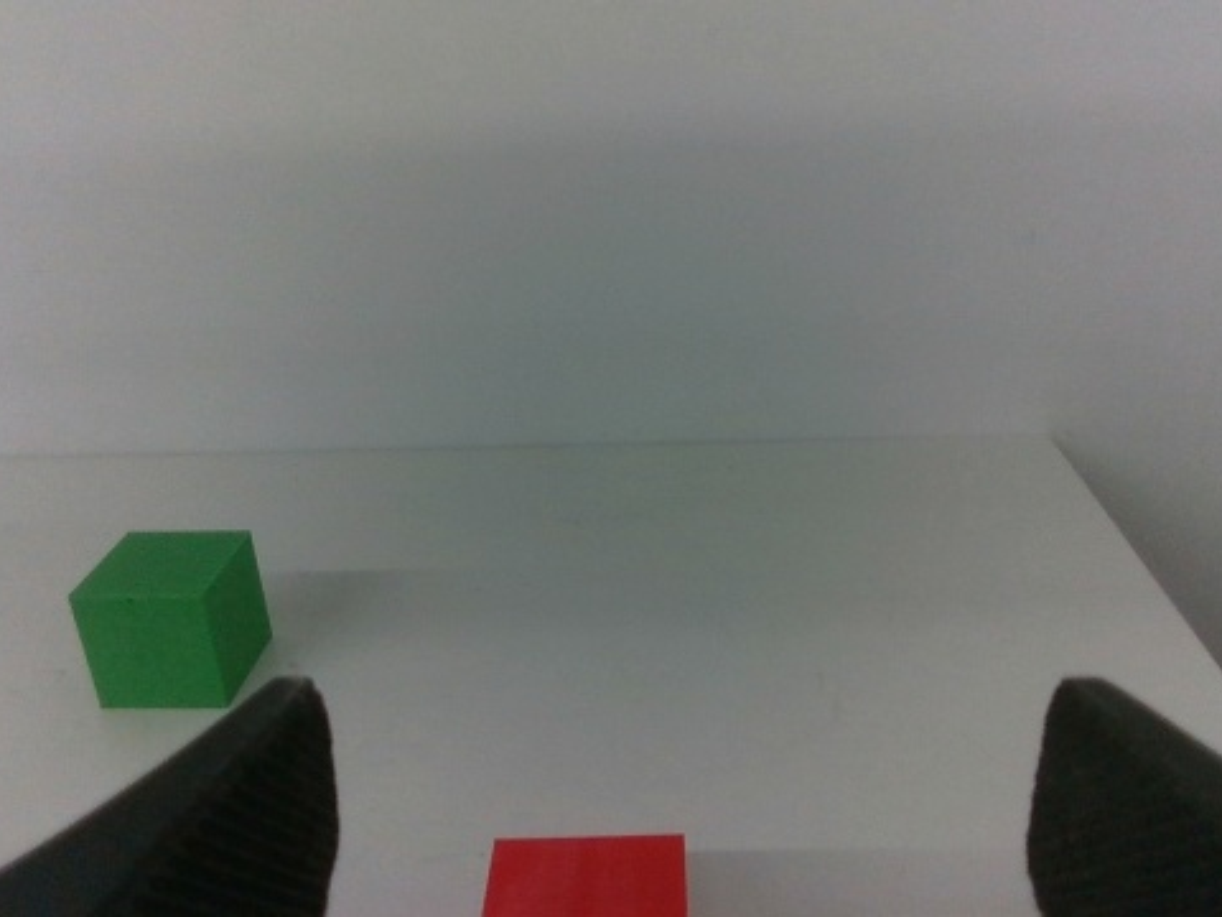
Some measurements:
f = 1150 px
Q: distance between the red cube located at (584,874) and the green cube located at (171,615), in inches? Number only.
8.5
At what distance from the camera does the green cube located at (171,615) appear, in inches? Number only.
17.0
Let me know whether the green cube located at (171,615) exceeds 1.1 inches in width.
yes
